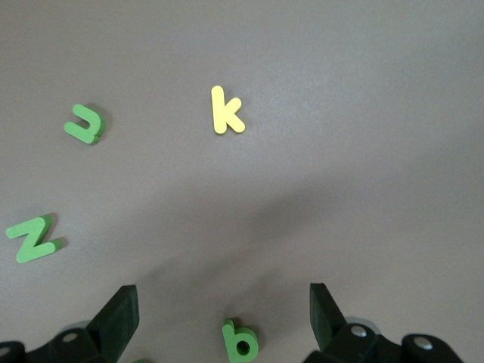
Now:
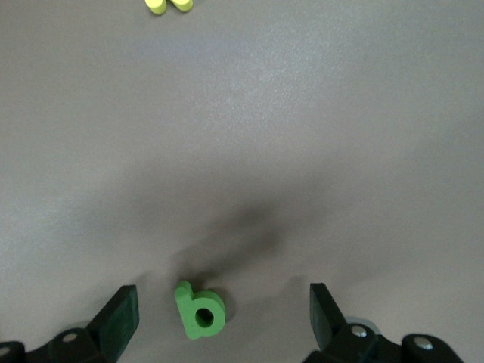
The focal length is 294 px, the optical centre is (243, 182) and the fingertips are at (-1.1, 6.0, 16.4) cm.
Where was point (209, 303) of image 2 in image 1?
[247, 337]
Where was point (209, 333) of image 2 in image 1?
[246, 359]
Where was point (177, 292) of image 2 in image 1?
[224, 328]
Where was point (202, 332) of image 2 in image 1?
[241, 358]
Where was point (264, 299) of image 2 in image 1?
[285, 323]
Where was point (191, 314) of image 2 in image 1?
[234, 345]
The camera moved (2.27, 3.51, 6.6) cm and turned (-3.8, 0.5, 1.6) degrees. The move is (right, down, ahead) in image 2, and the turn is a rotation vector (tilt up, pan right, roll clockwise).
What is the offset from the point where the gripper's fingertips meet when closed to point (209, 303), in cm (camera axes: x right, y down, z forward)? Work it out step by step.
In image 1: (247, 337)
Lens distortion: small
With the camera's turn undone = (247, 337) rotated by (3.8, -0.5, -1.6) degrees = (248, 313)
Shift in x = 248 - 209 = 39 px
Pixels from centre = 248 - 243 = 5 px
Depth = (focal length * move right - pixels from centre * move ahead) / shift = (294 * 2.27 - 5 * 6.6) / 39 = (667.38 - 33) / 39 = 634.38 / 39 = 16.3 cm
Right of the camera = (x - centre x) * depth / focal length = (209 - 243) * 16.3 / 294 = -1.9 cm
Down from the camera = (y - centre y) * depth / focal length = (303 - 182) * 16.3 / 294 = 6.7 cm
From the fingertips = (right, down, depth) - fingertips = (-1.9, 6.7, 16.3) - (-1.1, 6.0, 16.4) = (-0.8, 0.7, -0.1) cm
Would closing now pinch that exact spot? yes
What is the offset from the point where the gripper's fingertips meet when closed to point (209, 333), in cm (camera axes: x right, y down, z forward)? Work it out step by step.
In image 1: (246, 359)
Lens distortion: small
With the camera's turn undone = (246, 359) rotated by (3.8, -0.5, -1.6) degrees = (248, 333)
Shift in x = 248 - 209 = 39 px
Pixels from centre = 248 - 243 = 5 px
Depth = (focal length * move right - pixels from centre * move ahead) / shift = (294 * 2.27 - 5 * 6.6) / 39 = (667.38 - 33) / 39 = 634.38 / 39 = 16.3 cm
Right of the camera = (x - centre x) * depth / focal length = (209 - 243) * 16.3 / 294 = -1.9 cm
Down from the camera = (y - centre y) * depth / focal length = (333 - 182) * 16.3 / 294 = 8.4 cm
From the fingertips = (right, down, depth) - fingertips = (-1.9, 8.4, 16.3) - (-1.1, 6.0, 16.4) = (-0.8, 2.4, -0.1) cm
Would closing now pinch that exact spot? no
